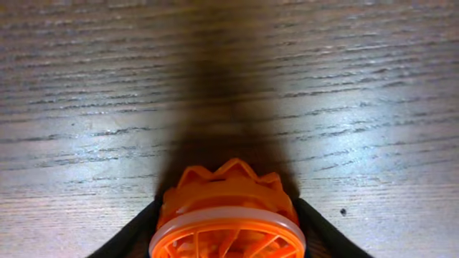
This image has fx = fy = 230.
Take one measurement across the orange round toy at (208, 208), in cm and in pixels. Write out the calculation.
True span: about 4.4 cm
Edges: (161, 208), (292, 208)
Span in pixels = 292 - 161 = 131 px
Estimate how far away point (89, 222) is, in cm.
10.6
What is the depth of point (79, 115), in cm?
7.3
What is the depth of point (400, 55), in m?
0.063
